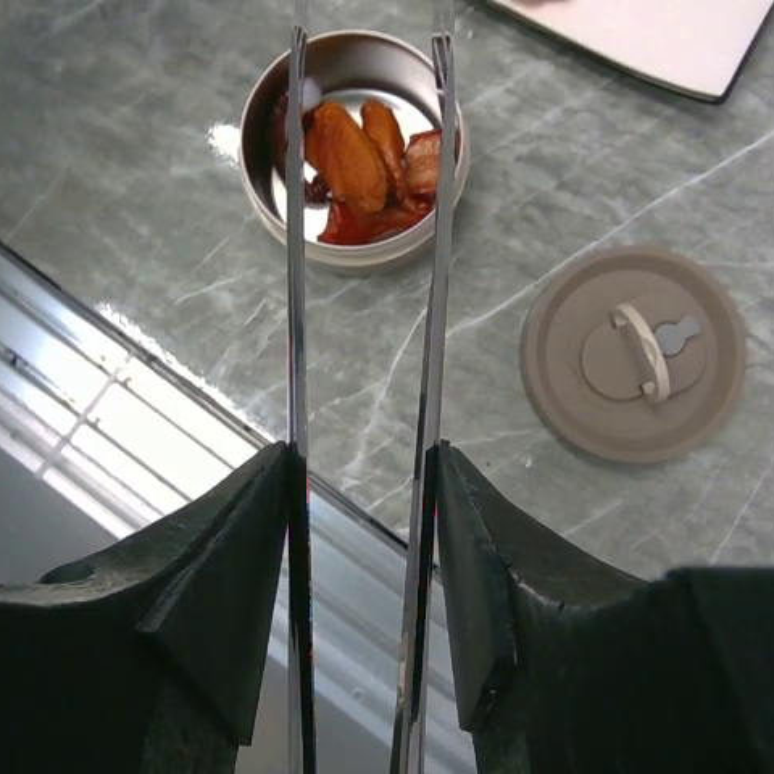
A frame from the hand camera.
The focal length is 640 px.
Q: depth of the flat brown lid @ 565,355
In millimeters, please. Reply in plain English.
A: From the lens, the flat brown lid @ 565,355 is about 338 mm away.
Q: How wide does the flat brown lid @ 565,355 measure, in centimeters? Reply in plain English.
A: A gripper closing on the flat brown lid @ 565,355 needs an opening of about 11.8 cm.
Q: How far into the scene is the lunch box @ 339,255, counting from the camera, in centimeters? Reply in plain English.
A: The distance from the camera to the lunch box @ 339,255 is 31.7 cm.
